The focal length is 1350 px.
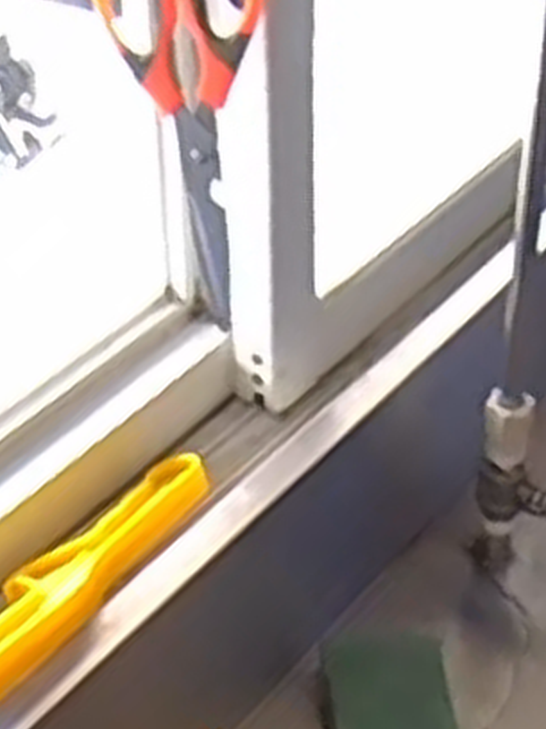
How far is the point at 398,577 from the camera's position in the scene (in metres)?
0.92

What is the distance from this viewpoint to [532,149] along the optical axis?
707mm

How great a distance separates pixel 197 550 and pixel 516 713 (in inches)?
8.86

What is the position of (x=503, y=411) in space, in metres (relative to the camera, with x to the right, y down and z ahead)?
(0.135, 0.027, 0.807)

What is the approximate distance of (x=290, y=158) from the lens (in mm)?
727

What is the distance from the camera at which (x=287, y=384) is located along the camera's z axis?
0.80 metres

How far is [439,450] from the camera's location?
2.851 feet

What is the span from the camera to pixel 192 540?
703 millimetres

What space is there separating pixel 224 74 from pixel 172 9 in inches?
1.58

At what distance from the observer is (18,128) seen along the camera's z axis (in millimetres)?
2859

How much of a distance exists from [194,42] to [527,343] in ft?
1.43

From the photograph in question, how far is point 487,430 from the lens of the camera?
823mm

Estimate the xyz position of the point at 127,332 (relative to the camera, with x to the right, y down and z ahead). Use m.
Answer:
(-0.085, -0.019, 0.789)

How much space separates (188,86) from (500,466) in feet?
1.08

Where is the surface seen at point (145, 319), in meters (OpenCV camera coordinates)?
(-0.076, -0.027, 0.801)

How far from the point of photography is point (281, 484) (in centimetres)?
74.7
